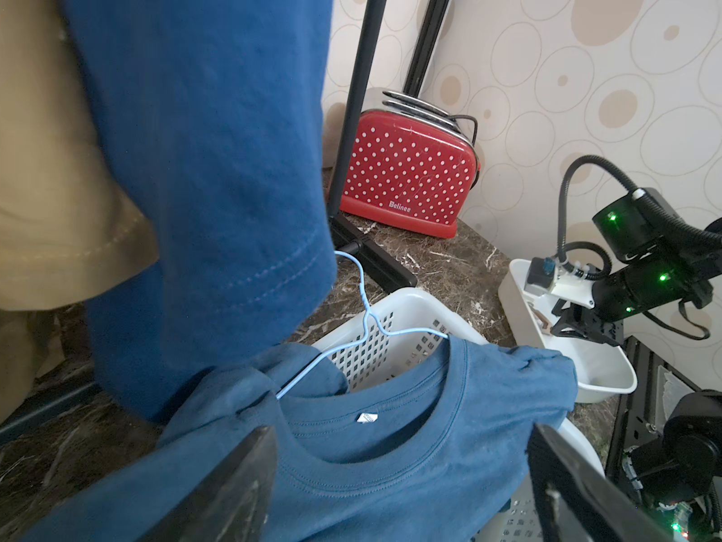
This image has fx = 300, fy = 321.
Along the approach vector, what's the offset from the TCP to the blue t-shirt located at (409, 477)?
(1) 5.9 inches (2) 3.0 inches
2
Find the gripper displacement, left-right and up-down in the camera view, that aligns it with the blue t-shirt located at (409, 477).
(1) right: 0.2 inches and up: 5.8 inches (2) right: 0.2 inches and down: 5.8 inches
2
